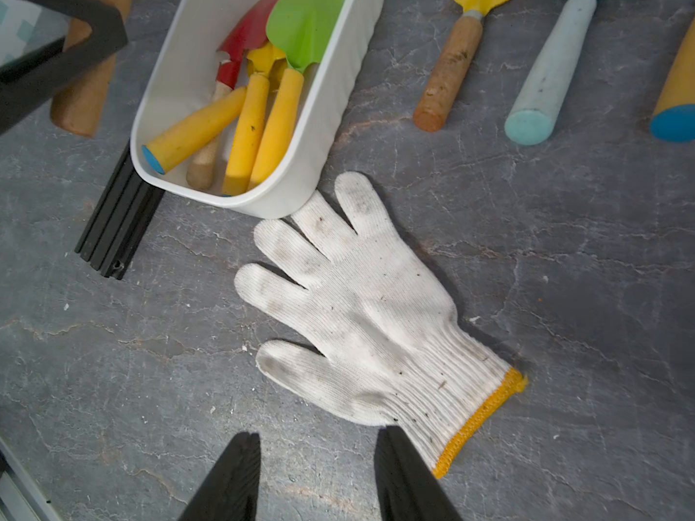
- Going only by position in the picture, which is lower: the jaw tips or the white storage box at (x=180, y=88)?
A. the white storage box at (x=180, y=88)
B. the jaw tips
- B
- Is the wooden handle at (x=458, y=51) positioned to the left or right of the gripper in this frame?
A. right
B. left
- A
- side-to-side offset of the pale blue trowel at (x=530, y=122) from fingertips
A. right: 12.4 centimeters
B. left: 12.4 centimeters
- A
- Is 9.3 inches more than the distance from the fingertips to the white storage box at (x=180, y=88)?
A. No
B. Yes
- A
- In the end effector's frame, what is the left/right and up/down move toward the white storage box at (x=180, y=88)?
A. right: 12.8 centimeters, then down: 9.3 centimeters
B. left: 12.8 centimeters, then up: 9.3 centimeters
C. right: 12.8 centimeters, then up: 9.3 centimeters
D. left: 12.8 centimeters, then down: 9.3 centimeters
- B
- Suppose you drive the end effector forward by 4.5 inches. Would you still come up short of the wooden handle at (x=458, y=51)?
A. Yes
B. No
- A
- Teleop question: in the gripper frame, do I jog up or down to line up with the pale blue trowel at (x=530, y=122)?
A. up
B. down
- A
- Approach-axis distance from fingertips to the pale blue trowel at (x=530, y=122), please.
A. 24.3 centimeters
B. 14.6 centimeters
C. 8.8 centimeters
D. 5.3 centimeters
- B
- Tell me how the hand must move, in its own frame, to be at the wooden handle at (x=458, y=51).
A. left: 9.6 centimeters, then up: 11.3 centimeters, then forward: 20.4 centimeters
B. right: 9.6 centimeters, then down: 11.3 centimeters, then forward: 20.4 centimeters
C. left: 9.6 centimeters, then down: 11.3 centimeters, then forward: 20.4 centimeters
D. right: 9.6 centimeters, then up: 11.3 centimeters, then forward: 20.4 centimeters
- D
